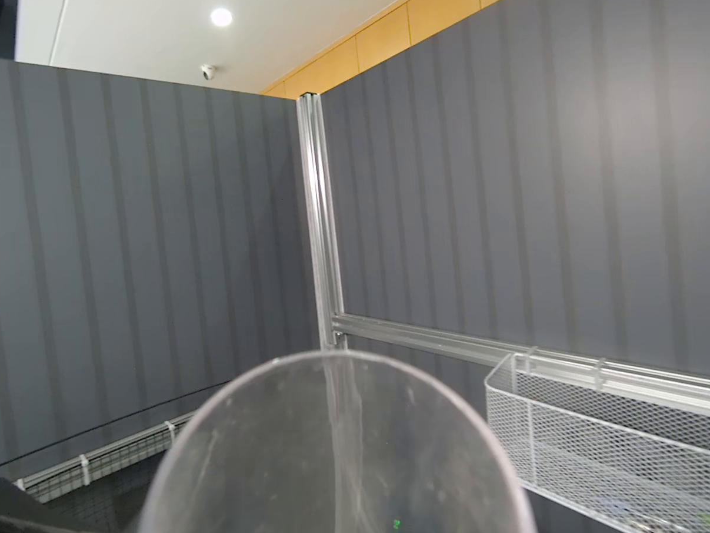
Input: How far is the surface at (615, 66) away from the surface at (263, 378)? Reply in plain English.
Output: The segment joining the surface at (615, 66) and the surface at (263, 378) has a length of 0.561 meters.
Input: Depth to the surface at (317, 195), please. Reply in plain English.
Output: The range from the camera to the surface at (317, 195) is 0.873 meters.
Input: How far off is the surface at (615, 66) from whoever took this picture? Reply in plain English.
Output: In this image, the depth of the surface at (615, 66) is roughly 0.467 meters.
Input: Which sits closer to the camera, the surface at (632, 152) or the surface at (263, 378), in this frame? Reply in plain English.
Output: Weighing the surface at (632, 152) against the surface at (263, 378) for camera distance, the nearer is the surface at (263, 378).
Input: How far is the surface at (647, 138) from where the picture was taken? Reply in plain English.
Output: The distance from the camera to the surface at (647, 138) is 0.458 meters.
